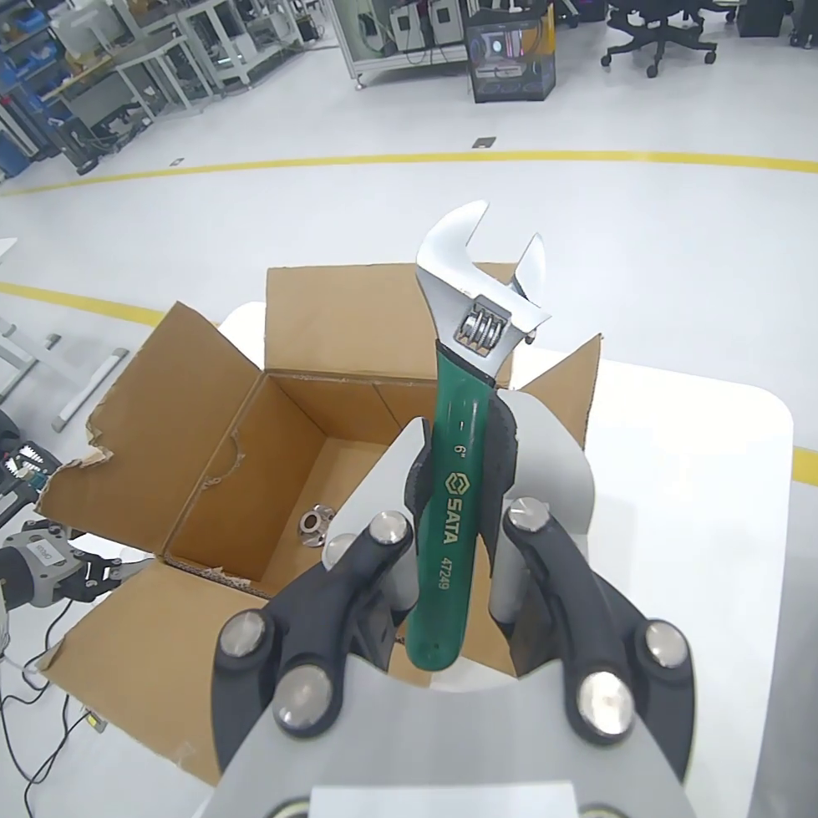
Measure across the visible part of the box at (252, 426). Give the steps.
Real span: about 41.6 cm
Endpoints: (89, 705), (347, 266)
Span in the image = sqrt((347 - 89)^2 + (705 - 266)^2) = 509 px
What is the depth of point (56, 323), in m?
2.203
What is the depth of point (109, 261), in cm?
245.0
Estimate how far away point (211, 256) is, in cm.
217.4
